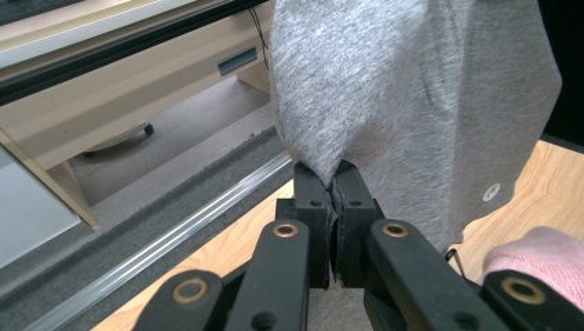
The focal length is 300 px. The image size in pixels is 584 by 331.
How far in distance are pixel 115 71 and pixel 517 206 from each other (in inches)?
48.12

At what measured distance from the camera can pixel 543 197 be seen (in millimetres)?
392

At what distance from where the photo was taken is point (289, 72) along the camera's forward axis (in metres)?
0.090

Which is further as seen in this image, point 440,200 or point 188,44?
point 188,44

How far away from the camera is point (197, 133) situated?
164.3cm

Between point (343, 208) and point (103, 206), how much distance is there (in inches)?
60.27

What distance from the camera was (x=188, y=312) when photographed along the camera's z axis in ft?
0.169

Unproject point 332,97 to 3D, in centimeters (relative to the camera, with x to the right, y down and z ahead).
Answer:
(1.3, -2.1, 9.1)

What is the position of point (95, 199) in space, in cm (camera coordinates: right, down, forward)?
(-91.0, 16.0, 137.7)

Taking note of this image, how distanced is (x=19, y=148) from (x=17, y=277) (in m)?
0.517

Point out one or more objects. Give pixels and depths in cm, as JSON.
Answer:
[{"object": "grey cloth", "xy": [412, 88], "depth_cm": 11.0}]

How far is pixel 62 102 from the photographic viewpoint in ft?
3.321

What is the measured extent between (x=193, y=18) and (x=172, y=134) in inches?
37.30

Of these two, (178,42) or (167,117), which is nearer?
(178,42)

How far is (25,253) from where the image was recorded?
3.684 feet

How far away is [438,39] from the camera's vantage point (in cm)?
10.5

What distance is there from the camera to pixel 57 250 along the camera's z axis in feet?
3.880

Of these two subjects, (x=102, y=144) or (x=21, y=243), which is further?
(x=102, y=144)
